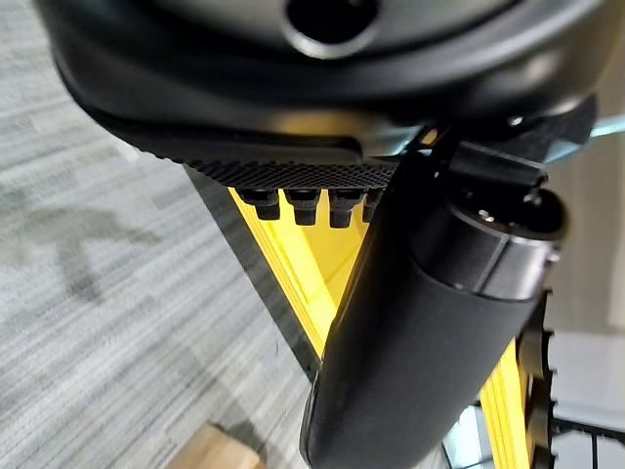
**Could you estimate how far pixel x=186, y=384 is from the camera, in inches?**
27.4 in or so.

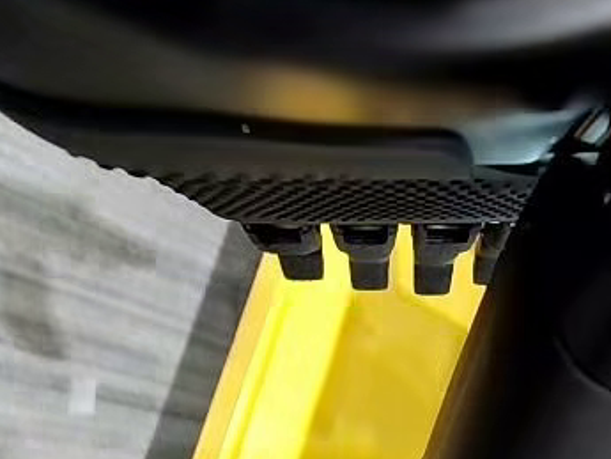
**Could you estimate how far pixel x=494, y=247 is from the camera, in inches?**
5.9 in or so.

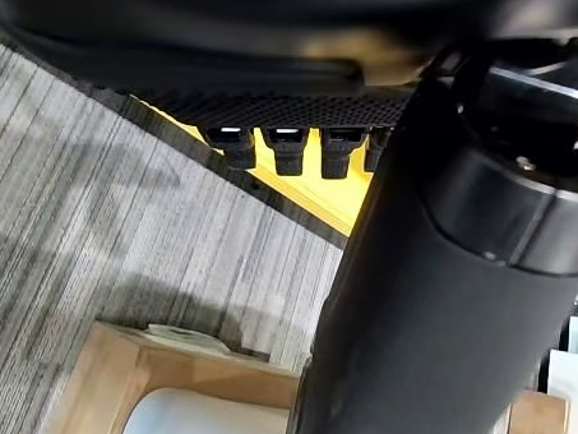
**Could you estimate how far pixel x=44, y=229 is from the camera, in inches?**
22.4 in or so.

